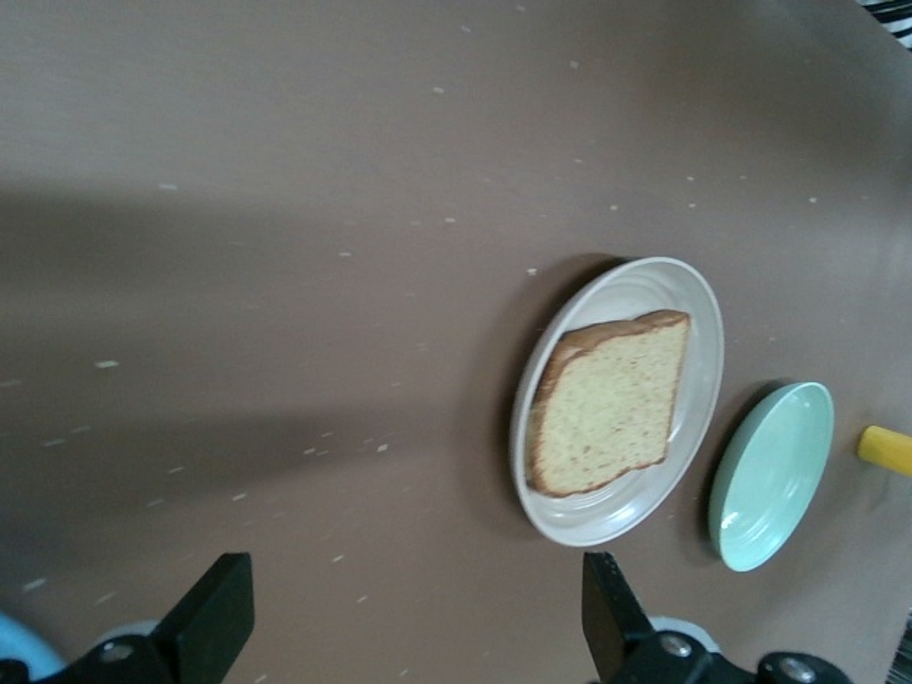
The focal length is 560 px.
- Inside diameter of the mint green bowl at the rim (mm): 188
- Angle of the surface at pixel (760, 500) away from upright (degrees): 88
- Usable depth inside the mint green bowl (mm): 18
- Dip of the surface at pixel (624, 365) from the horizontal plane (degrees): 9
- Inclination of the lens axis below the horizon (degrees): 52
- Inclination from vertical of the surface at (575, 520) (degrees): 65
